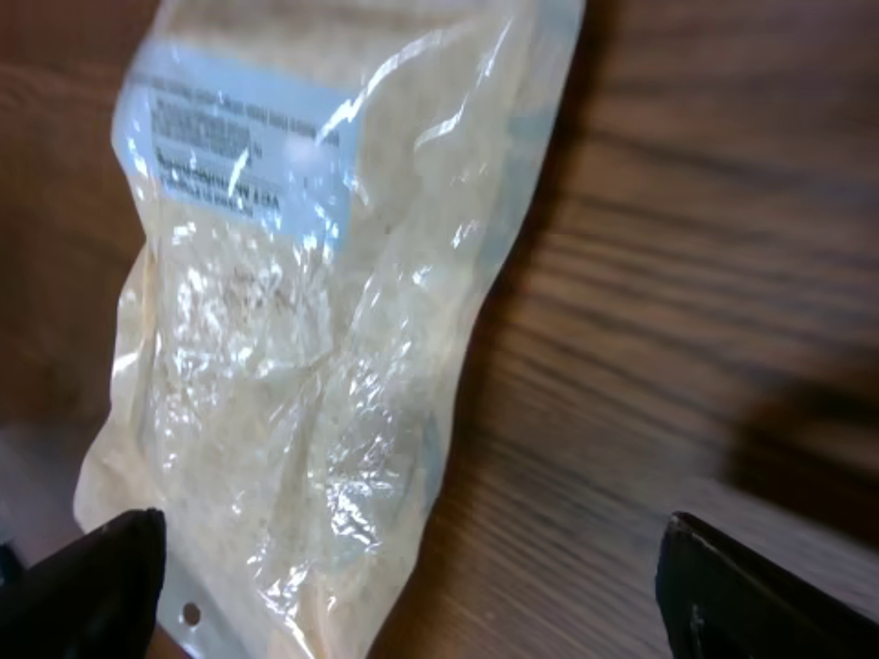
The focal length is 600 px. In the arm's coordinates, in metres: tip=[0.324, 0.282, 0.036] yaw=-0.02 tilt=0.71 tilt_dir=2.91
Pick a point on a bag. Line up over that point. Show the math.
Bag: pixel (334, 121)
Going straight down, the gripper lands at: (548, 438)
Gap right in the image: about -0.044 m
Gap up in the image: about 0.066 m
Image right, in the arm's axes = (cos(yaw), sin(yaw)) = (cos(-0.02), sin(-0.02)) = (1.000, -0.020)
Image up, in the arm's axes = (-sin(yaw), cos(yaw)) = (0.020, 1.000)
Move = gap right * image right + gap up * image up = -0.044 * (1.000, -0.020) + 0.066 * (0.020, 1.000) = (-0.043, 0.067) m
Goal = tip + move = (0.324, 0.282) + (-0.043, 0.067) = (0.281, 0.349) m
Length of the move = sqrt((-0.043)^2 + 0.067^2) = 0.080 m
Already lined up (within 0.02 m)? 0.080 >= 0.02, so no
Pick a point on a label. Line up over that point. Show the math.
Label: pixel (233, 130)
Going straight down, the gripper lands at: (548, 438)
Gap right in the image: about -0.075 m
Gap up in the image: about 0.065 m
Image right, in the arm's axes = (cos(yaw), sin(yaw)) = (cos(-0.02), sin(-0.02)) = (1.000, -0.020)
Image up, in the arm's axes = (-sin(yaw), cos(yaw)) = (0.020, 1.000)
Move = gap right * image right + gap up * image up = -0.075 * (1.000, -0.020) + 0.065 * (0.020, 1.000) = (-0.074, 0.067) m
Goal = tip + move = (0.324, 0.282) + (-0.074, 0.067) = (0.250, 0.349) m
Length of the move = sqrt((-0.074)^2 + 0.067^2) = 0.100 m
Already lined up (within 0.02 m)? 0.100 >= 0.02, so no
